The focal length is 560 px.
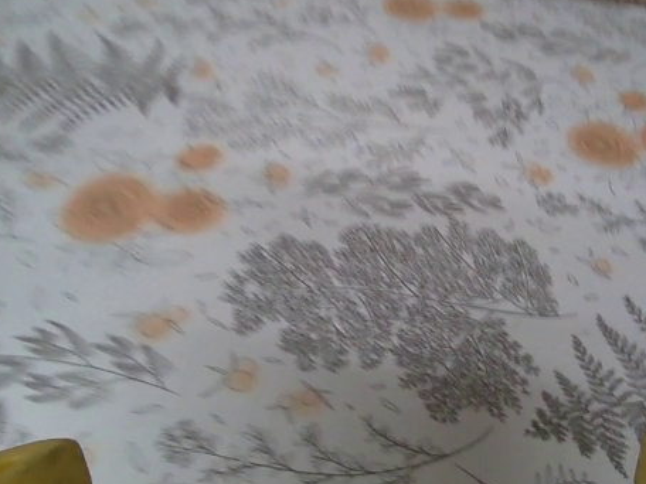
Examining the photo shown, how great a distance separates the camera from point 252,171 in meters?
0.307

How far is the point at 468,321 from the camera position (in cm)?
24.9

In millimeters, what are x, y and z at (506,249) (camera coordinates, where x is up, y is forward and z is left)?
(-4, 274, -93)

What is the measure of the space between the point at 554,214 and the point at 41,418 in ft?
0.847

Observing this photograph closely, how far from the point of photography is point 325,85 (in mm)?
354

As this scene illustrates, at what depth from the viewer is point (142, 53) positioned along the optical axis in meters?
0.373

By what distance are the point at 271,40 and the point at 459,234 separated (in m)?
0.200

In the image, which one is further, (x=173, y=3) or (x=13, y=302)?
(x=173, y=3)

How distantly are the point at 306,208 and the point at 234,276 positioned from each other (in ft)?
0.177

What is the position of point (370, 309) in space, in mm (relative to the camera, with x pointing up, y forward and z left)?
(-31, 253, -22)

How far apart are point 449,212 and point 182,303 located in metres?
0.142

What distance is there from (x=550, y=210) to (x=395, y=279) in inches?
3.86

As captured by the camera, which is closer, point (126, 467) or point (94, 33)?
point (126, 467)

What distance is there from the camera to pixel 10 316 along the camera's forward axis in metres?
0.251

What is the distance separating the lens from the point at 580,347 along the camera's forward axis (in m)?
0.240

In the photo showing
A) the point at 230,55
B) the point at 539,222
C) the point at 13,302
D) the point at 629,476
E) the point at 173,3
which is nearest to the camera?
the point at 629,476

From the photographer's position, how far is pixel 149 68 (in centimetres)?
36.3

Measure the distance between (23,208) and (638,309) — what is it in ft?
1.012

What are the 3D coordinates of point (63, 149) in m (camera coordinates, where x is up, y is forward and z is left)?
(0.052, 0.317, 0.145)

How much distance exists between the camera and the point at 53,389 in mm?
230

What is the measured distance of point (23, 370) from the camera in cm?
23.6

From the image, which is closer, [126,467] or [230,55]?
[126,467]

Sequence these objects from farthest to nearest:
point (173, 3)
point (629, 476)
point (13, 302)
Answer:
point (173, 3) → point (13, 302) → point (629, 476)
